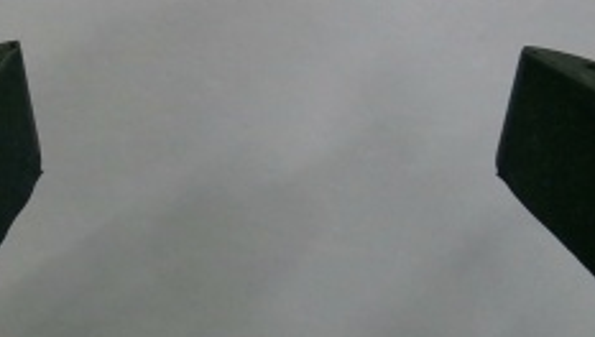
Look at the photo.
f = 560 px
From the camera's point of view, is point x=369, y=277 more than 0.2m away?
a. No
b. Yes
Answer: a.
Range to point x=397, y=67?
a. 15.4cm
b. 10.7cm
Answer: a.
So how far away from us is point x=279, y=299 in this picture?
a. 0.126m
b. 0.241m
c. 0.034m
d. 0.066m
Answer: a.
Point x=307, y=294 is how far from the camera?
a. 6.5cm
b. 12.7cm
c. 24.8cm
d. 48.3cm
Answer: b.
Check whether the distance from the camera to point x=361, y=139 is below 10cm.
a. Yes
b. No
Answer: b.
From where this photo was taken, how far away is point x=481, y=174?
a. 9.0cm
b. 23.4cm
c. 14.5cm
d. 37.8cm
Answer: c.
